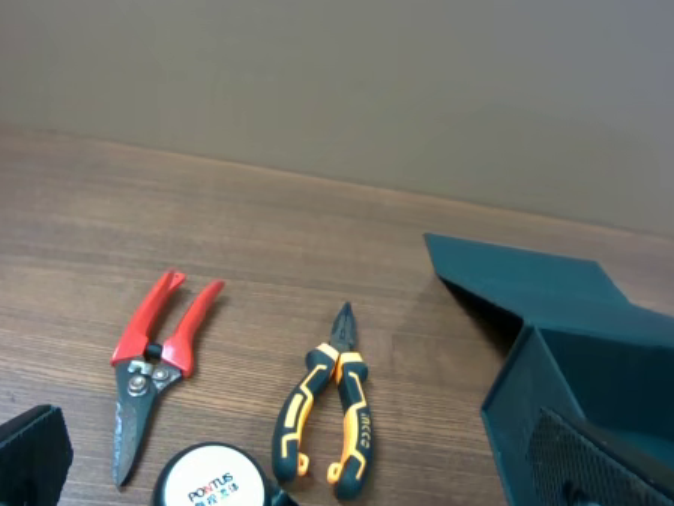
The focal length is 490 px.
distance from camera to the spot at pixel (300, 110) (inches): 23
depth at the spot at pixel (404, 410) (inches): 13
the spot at pixel (123, 92) depth from viewpoint (inches): 22
the spot at pixel (156, 458) range from camera (inches): 10
